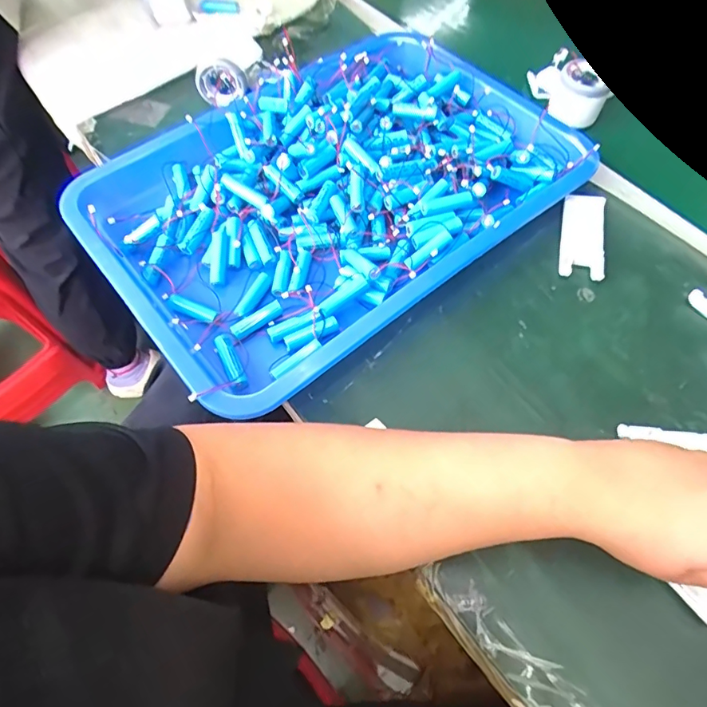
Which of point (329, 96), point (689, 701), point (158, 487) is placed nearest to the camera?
point (158, 487)

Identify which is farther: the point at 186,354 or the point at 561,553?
the point at 186,354

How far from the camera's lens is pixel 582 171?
0.49 meters

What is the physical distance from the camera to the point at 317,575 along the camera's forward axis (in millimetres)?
329

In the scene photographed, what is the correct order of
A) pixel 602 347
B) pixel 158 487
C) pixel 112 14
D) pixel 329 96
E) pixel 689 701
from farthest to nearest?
pixel 112 14 → pixel 329 96 → pixel 602 347 → pixel 689 701 → pixel 158 487

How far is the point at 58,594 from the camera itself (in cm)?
21.0

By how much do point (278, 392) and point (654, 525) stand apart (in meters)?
0.26

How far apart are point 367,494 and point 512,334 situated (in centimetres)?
22.0

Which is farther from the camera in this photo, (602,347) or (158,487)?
(602,347)

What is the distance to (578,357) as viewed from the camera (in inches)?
17.08

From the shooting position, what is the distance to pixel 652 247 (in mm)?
481

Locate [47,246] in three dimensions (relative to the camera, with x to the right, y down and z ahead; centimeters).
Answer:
(-51.0, -17.9, 82.8)

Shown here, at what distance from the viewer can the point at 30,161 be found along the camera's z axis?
2.193ft

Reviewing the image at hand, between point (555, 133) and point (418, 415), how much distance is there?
33.8 cm

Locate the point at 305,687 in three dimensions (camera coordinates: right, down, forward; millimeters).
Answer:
(-41, 283, 422)

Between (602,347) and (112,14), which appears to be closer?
(602,347)

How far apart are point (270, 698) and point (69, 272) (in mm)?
804

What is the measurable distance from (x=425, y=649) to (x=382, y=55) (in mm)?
773

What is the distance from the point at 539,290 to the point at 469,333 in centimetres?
8.5

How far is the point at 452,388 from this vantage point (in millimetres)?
426

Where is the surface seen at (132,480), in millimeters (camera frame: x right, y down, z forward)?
(-124, 71, 277)

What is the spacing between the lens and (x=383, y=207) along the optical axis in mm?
480

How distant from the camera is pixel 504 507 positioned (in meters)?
0.30
